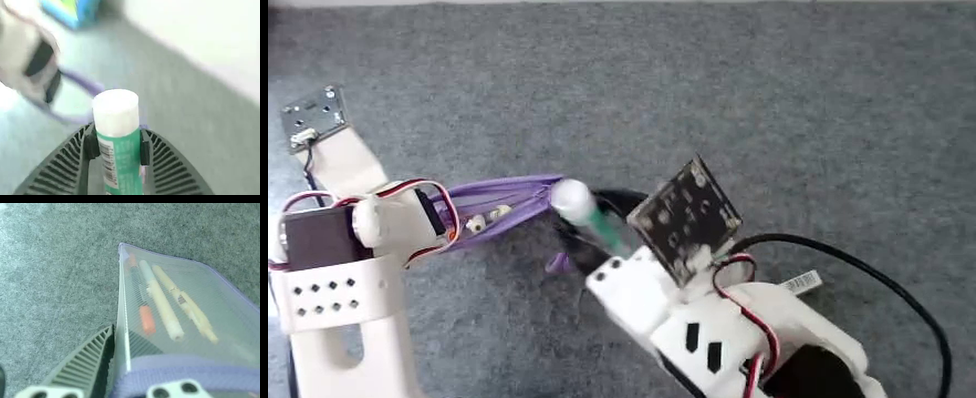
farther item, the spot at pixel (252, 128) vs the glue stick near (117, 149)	the spot at pixel (252, 128)
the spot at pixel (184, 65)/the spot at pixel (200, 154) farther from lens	the spot at pixel (184, 65)
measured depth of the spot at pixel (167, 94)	502 mm
